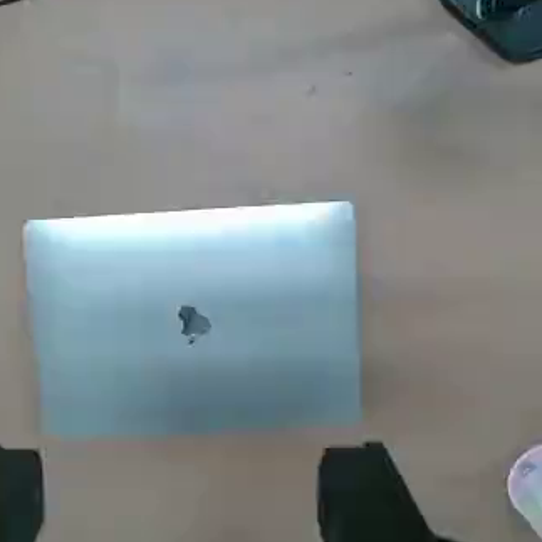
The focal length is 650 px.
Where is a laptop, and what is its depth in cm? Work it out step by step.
Pixel: (185, 321)
Edges: (32, 332), (357, 312)
Apparent size = √((357 − 32)² + (332 − 312)²) = 326 px
Actual size ≈ 30.6 cm
Distance from the camera = focal length × actual size / apparent size = 650 × 30.6 / 326 = 61.0 cm
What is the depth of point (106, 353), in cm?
61.3
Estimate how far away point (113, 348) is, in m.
0.612
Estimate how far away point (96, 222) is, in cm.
59.8
